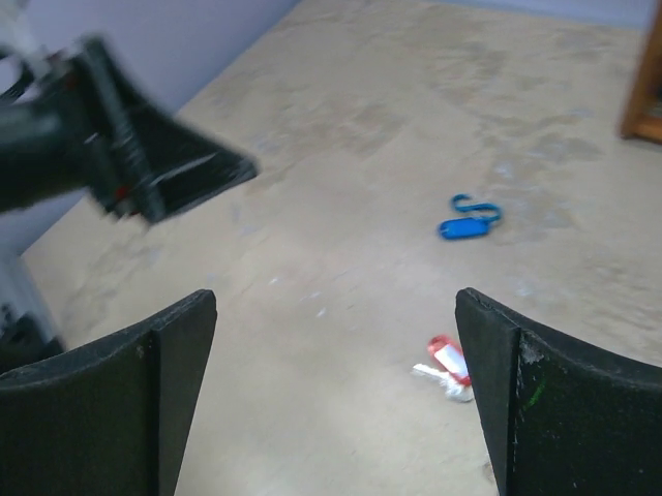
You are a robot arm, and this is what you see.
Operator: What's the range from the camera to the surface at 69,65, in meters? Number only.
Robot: 0.204
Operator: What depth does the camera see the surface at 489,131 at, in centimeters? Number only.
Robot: 44.7
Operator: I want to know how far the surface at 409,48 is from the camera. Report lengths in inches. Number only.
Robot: 22.5
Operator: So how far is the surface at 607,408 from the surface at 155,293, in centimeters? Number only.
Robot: 49.9
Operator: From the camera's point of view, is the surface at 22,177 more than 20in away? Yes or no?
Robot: No
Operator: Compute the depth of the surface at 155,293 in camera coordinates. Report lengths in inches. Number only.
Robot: 19.2
